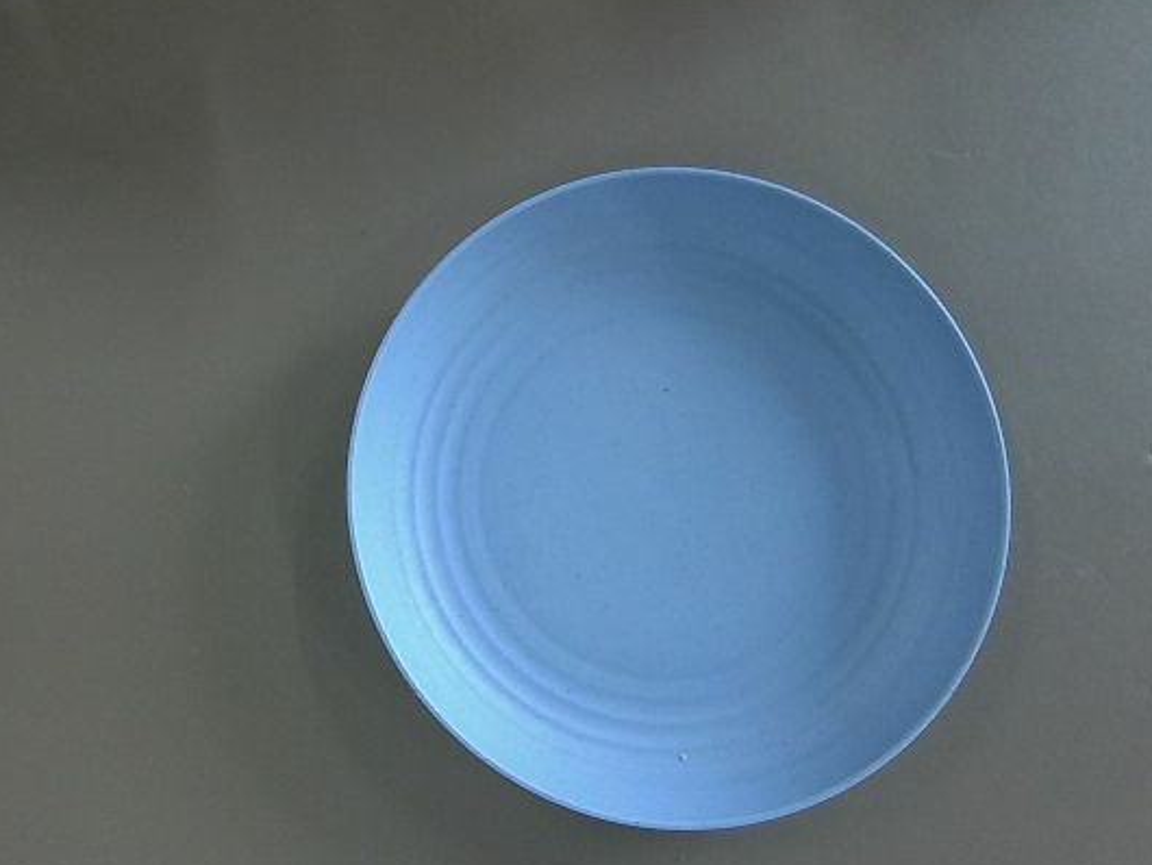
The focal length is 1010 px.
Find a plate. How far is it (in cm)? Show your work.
Location: (679, 483)
Edges: (348, 498), (1007, 498)
Size in the image = 1007 - 348 = 659 px
Physical size ~ 23.0 cm
Distance from the camera = focal length * physical size / size in the image = 1010 * 23.0 / 659 = 35.3 cm
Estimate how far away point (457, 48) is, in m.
0.392
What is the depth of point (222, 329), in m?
0.378
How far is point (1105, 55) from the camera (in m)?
0.393
